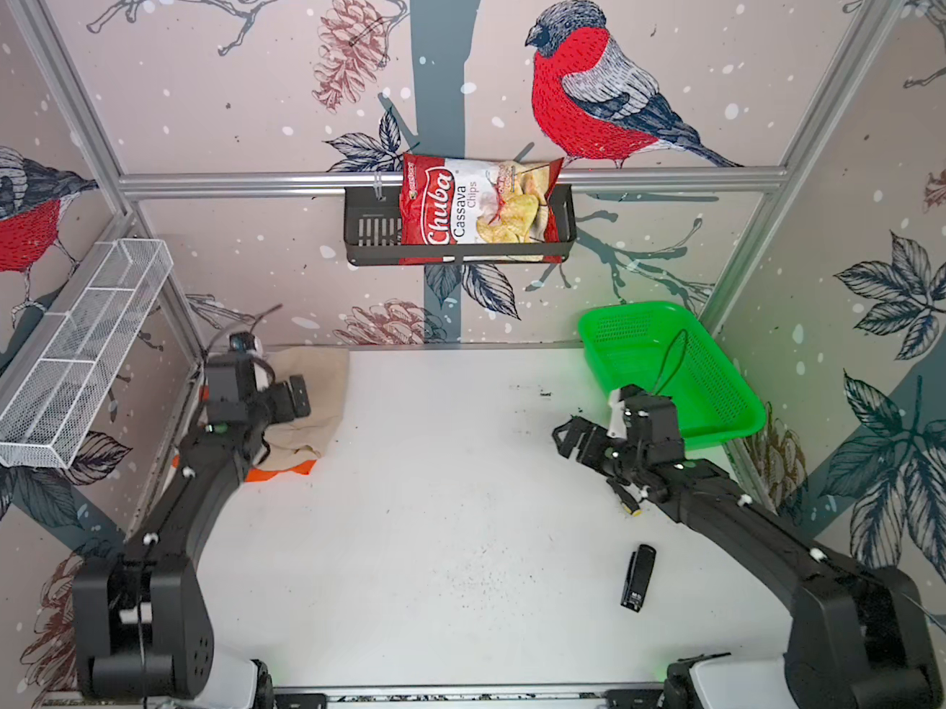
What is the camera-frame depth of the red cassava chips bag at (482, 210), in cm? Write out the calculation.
Real size ≈ 16.4 cm
Opposite edges: (482, 159), (482, 261)
Size in the image = 261 - 159 = 102 px
Focal length ≈ 520 px
Distance = focal length · real size / size in the image = 520 · 16.4 / 102 = 83.6 cm
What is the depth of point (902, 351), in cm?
72.6
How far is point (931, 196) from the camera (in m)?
0.680
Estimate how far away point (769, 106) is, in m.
0.867
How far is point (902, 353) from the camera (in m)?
0.726
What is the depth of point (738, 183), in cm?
94.0
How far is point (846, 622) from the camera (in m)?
0.427
